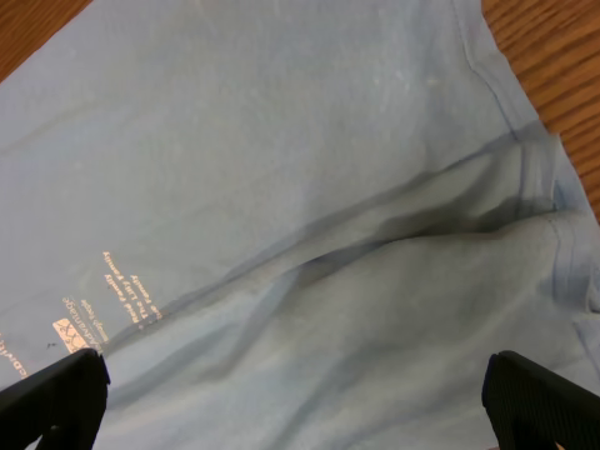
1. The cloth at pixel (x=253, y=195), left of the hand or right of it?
left
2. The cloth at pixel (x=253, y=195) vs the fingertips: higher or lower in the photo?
higher
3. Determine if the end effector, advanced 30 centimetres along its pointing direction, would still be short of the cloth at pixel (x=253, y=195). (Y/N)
N
